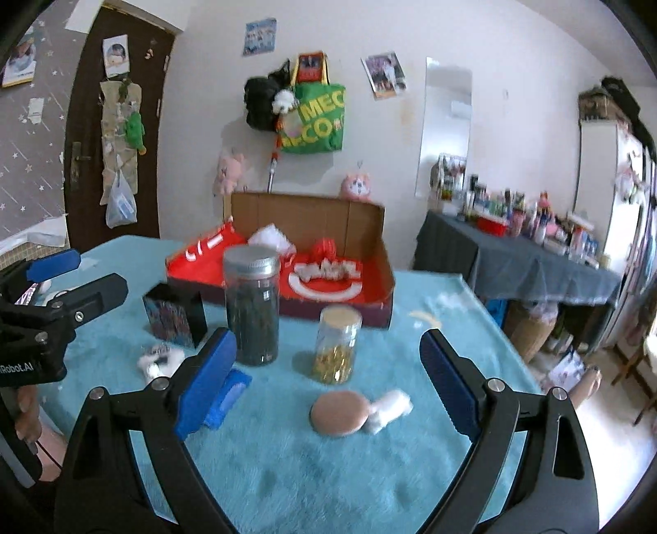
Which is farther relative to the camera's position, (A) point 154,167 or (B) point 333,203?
(A) point 154,167

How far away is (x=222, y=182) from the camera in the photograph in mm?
1345

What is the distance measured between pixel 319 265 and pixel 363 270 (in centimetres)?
9.7

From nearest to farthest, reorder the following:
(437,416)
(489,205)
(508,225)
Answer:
(437,416) < (508,225) < (489,205)

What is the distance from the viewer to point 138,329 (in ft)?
0.899

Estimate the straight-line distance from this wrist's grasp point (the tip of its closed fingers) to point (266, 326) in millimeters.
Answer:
137

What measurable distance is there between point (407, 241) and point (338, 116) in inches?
31.84

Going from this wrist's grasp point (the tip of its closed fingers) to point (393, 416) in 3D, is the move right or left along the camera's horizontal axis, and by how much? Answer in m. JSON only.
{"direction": "right", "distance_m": 0.060}

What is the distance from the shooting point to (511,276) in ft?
2.478

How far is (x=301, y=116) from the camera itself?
1087 millimetres

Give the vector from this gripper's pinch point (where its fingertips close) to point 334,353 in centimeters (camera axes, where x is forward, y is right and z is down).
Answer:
(10.5, 0.6, 5.1)

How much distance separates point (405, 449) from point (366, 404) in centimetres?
5.8

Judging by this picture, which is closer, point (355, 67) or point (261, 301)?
point (261, 301)

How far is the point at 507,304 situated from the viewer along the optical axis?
109.6 centimetres

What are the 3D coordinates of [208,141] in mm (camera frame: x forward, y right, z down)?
(1362, -751, -766)

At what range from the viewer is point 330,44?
42.16 inches

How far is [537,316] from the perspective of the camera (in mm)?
953

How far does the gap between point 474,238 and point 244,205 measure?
2.599 feet

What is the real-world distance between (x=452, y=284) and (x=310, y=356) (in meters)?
0.381

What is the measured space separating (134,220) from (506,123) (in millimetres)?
2318

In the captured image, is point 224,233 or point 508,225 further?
point 508,225

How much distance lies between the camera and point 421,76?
1.087 m

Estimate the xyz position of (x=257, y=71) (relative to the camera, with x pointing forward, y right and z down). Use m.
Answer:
(1.172, -0.416, -1.149)

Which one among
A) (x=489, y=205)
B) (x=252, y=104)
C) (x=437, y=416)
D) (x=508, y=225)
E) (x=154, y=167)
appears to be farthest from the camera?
(x=154, y=167)

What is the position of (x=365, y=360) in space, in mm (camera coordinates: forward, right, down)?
(288, 47, 119)

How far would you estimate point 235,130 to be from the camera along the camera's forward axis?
1322 millimetres

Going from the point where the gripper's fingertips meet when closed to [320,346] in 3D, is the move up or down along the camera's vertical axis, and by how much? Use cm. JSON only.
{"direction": "down", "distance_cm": 4.7}
